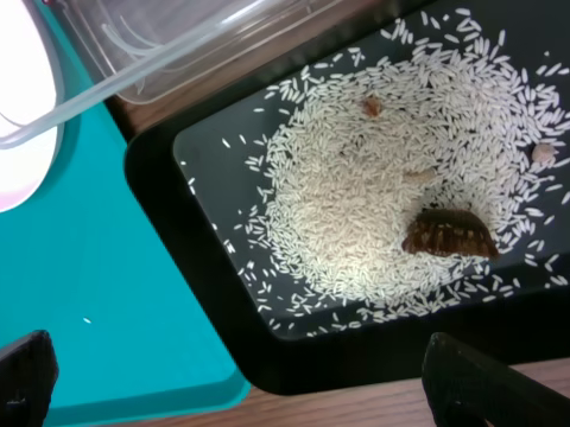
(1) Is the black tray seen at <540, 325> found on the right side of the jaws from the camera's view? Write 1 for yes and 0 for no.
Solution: 1
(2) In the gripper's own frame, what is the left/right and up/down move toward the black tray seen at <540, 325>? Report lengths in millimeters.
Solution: right 165 millimeters, down 72 millimeters
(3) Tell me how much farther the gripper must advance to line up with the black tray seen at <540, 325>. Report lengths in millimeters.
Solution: 94 millimeters
